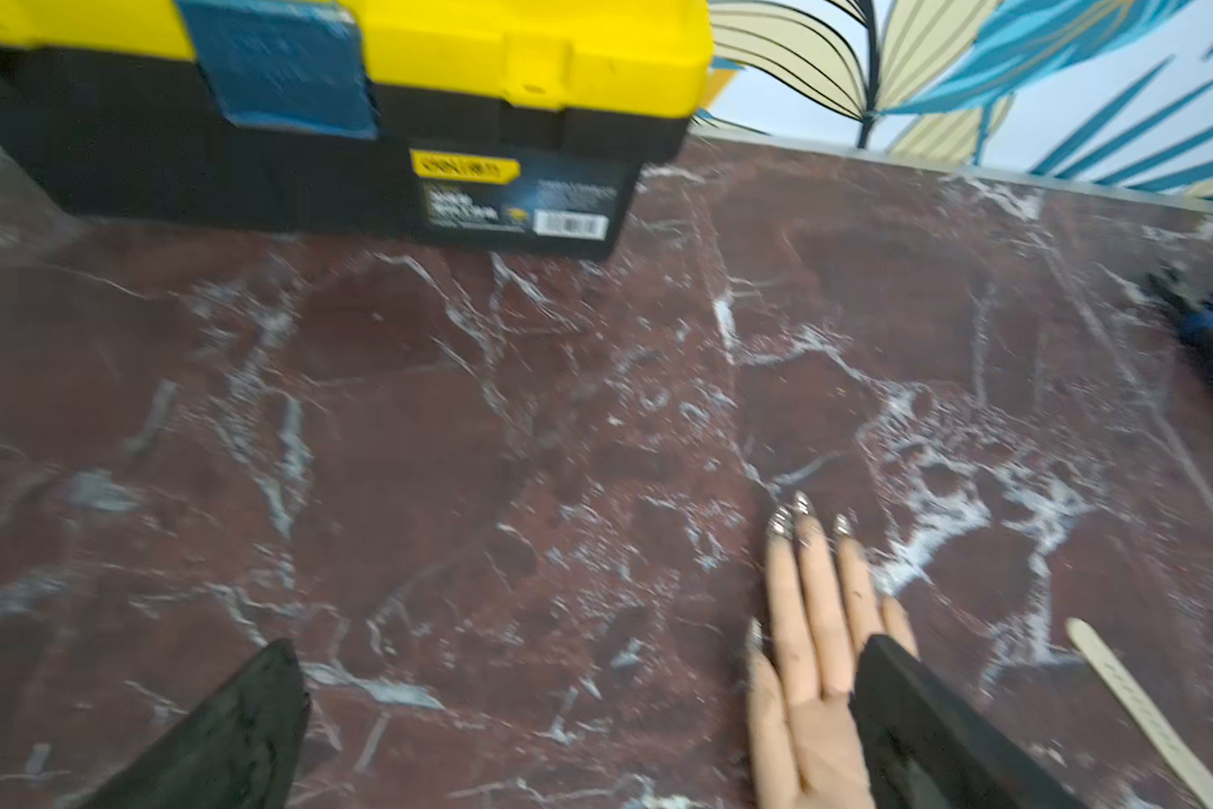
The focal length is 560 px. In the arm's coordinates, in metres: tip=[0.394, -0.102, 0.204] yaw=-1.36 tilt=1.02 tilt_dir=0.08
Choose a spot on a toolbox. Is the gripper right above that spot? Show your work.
Toolbox: pixel (392, 38)
Spot straight below the gripper: (493, 685)
Gap right in the image ≈ -0.063 m
Gap up in the image ≈ 0.202 m
Image right, in the arm's axes = (cos(yaw), sin(yaw)) = (cos(-1.36), sin(-1.36)) = (0.209, -0.978)
Image up, in the arm's axes = (-sin(yaw), cos(yaw)) = (0.978, 0.209)
Move = gap right × image right + gap up × image up = -0.063 × (0.209, -0.978) + 0.202 × (0.978, 0.209) = (0.184, 0.104) m
Target = tip + move = (0.394, -0.102) + (0.184, 0.104) = (0.578, 0.002) m
Distance to move = √(0.184² + 0.104²) = 0.211 m
Lined up (within 0.02 m)? 0.211 ≥ 0.02, so no
